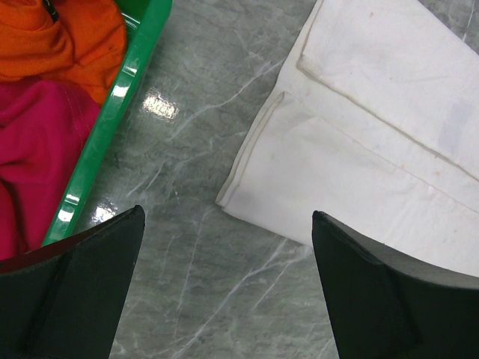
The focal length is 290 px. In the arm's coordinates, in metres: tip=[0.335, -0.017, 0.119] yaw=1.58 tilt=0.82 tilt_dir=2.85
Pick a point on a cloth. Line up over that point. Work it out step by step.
Cloth: pixel (47, 116)
Spot straight below the gripper: (193, 188)
Gap right in the image: about -0.097 m
Gap up in the image: about 0.053 m
Image right, in the arm's axes = (cos(yaw), sin(yaw)) = (cos(1.58), sin(1.58)) = (-0.009, 1.000)
Image up, in the arm's axes = (-sin(yaw), cos(yaw)) = (-1.000, -0.009)
Move = gap right * image right + gap up * image up = -0.097 * (-0.009, 1.000) + 0.053 * (-1.000, -0.009) = (-0.052, -0.097) m
New position = tip + move = (0.335, -0.017) + (-0.052, -0.097) = (0.283, -0.114) m
Distance to move = sqrt((-0.052)^2 + (-0.097)^2) = 0.110 m
Lined up before the move (within 0.02 m)? 0.110 >= 0.02, so no
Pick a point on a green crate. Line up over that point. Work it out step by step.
Green crate: pixel (145, 16)
Spot straight below the gripper: (193, 188)
Gap right in the image: about -0.038 m
Gap up in the image: about 0.109 m
Image right, in the arm's axes = (cos(yaw), sin(yaw)) = (cos(1.58), sin(1.58)) = (-0.009, 1.000)
Image up, in the arm's axes = (-sin(yaw), cos(yaw)) = (-1.000, -0.009)
Move = gap right * image right + gap up * image up = -0.038 * (-0.009, 1.000) + 0.109 * (-1.000, -0.009) = (-0.109, -0.039) m
New position = tip + move = (0.335, -0.017) + (-0.109, -0.039) = (0.226, -0.056) m
Distance to move = sqrt((-0.109)^2 + (-0.039)^2) = 0.116 m
Lined up before the move (within 0.02 m)? 0.116 >= 0.02, so no
